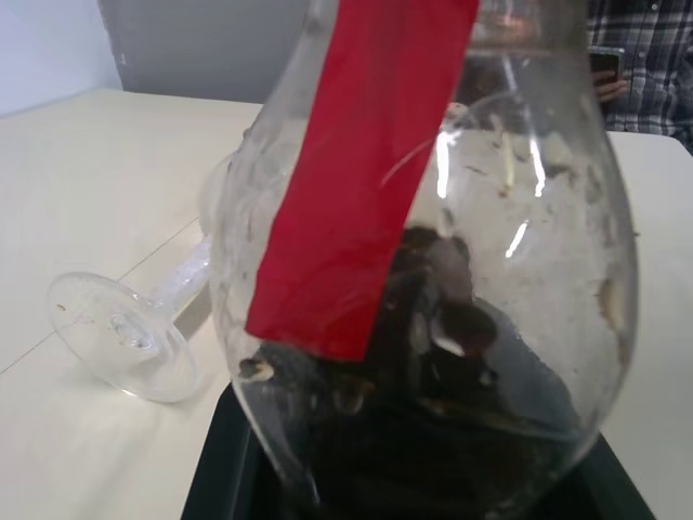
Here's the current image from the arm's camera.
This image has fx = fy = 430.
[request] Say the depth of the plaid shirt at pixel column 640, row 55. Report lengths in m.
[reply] The camera is 0.798 metres from the plaid shirt at pixel column 640, row 55.
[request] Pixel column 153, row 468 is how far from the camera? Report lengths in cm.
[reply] Somewhere near 18.7 centimetres.
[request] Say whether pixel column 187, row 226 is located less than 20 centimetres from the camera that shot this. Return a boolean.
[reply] false
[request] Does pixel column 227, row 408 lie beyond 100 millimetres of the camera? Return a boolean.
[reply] false
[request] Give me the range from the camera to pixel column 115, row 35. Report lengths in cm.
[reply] The camera is 72.6 centimetres from pixel column 115, row 35.
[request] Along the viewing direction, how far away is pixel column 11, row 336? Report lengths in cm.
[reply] Estimated at 25.1 centimetres.
